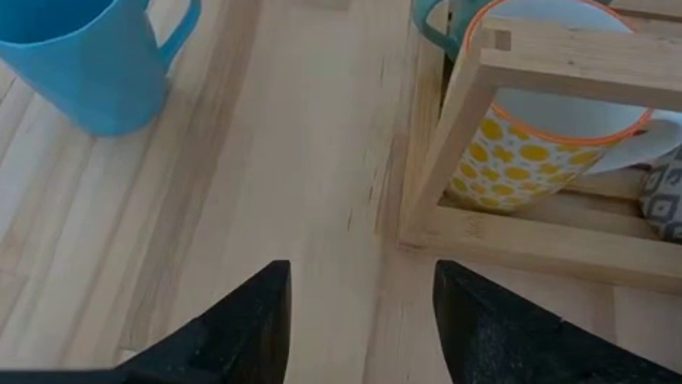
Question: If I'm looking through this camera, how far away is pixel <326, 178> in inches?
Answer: About 12.1in.

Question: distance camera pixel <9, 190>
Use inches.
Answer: Approximately 11.7in.

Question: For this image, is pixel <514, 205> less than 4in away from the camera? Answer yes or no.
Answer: no

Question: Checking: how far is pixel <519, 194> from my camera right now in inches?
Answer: I'd estimate 9.8in.

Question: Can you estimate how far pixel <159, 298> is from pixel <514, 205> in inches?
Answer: About 8.2in, straight-line.

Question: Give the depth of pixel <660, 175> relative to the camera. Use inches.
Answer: I'd estimate 10.6in.

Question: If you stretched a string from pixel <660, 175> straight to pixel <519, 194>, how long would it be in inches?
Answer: approx 3.6in

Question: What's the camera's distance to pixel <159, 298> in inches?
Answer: Close to 10.7in.

